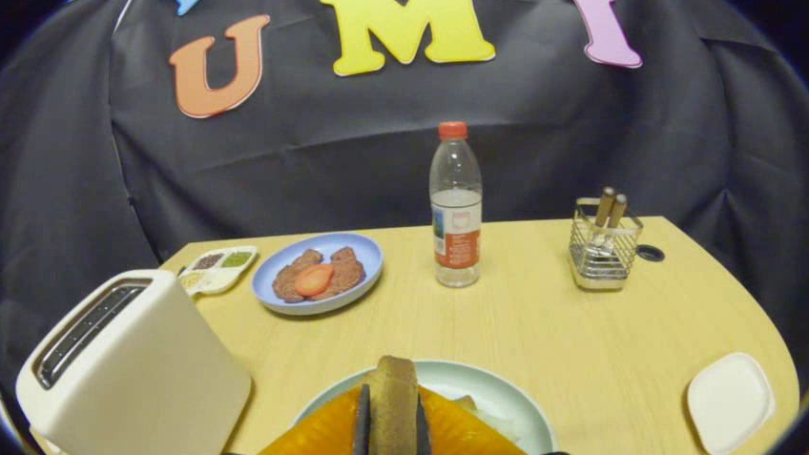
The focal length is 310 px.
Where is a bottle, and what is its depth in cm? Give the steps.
Location: (456, 188)
Edges: (431, 204), (481, 204)
Apparent size = 481 - 431 = 50 px
Real size ≈ 6.0 cm
Depth = focal length · real size / apparent size = 310 · 6.0 / 50 = 37.2 cm
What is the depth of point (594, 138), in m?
0.574
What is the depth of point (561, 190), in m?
0.657
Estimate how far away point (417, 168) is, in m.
0.675
